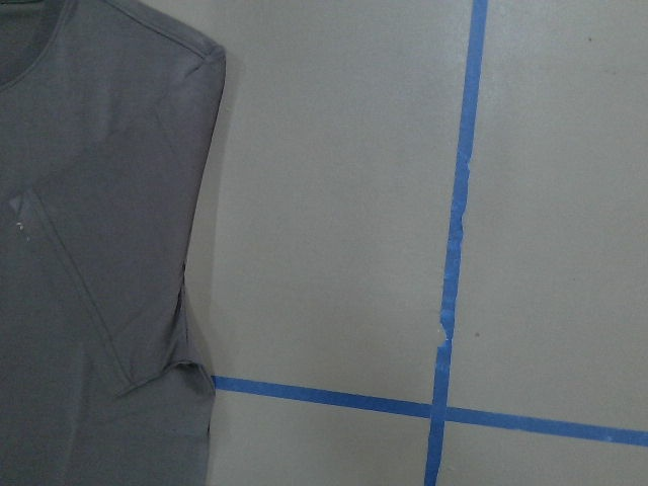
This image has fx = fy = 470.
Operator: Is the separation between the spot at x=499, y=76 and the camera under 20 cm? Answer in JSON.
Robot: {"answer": false}
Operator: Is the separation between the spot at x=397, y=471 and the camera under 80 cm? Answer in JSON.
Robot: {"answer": true}
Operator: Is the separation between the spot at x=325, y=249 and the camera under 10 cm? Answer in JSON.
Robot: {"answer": false}
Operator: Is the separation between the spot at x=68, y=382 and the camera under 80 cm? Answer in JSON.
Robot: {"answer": true}
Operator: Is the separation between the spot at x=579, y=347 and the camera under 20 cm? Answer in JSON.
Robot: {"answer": false}
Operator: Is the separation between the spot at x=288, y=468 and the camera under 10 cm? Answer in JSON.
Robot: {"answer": false}
